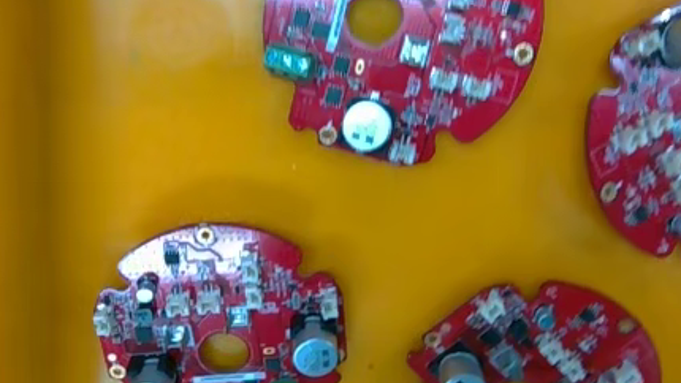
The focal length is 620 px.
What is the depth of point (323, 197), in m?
0.23
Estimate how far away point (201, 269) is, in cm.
22.1
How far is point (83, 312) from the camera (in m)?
0.24
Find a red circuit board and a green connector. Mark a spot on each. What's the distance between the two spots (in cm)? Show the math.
Red circuit board: pixel (460, 46), depth ~ 20.4 cm
Green connector: pixel (293, 64), depth ~ 20.1 cm
Gap across the image ~ 5.5 cm
Depth gap = 20.4 - 20.1 = 0.3 cm
Straight-line distance = sqrt(gap across the image**2 + depth gap**2) = sqrt(5.5**2 + 0.3**2) = 5.5 cm
